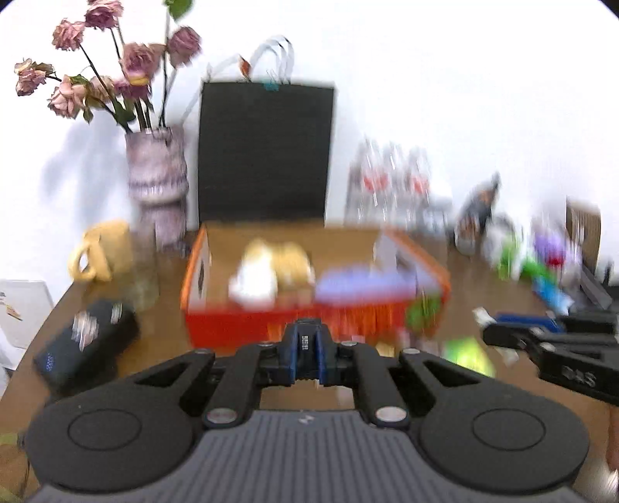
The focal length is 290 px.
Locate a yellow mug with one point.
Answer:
[103, 252]

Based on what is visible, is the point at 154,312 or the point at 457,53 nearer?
the point at 154,312

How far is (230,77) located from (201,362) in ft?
1.832

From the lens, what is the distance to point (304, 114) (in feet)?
1.621

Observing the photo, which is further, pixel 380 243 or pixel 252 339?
pixel 380 243

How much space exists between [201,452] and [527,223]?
1.150 meters

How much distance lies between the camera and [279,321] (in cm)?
30.6

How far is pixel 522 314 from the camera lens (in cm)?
41.3

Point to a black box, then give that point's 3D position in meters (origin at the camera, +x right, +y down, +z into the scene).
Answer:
(85, 344), at (-0.240, 0.090, 0.234)

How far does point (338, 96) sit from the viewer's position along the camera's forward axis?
0.584m

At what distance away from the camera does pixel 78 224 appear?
58.9cm

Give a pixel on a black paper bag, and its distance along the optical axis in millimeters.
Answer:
(263, 151), 513 millimeters

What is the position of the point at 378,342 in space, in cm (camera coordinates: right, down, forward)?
(9.0, 10.4, 35.0)

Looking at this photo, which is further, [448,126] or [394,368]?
[448,126]

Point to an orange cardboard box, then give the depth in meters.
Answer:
(240, 329), 0.301 meters

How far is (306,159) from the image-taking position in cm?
53.5

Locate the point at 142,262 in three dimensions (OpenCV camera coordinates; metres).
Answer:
(-0.225, 0.002, 0.348)

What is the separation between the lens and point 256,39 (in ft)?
1.596

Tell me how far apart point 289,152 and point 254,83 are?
0.151m

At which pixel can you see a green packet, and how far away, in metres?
[468, 354], 0.303 metres

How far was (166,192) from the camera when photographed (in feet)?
1.673

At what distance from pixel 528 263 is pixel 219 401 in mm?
722
